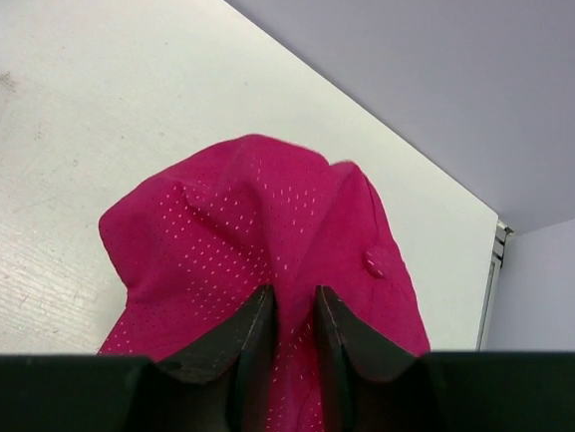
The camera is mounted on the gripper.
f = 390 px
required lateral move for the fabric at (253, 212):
Left.
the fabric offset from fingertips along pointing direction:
21 mm.
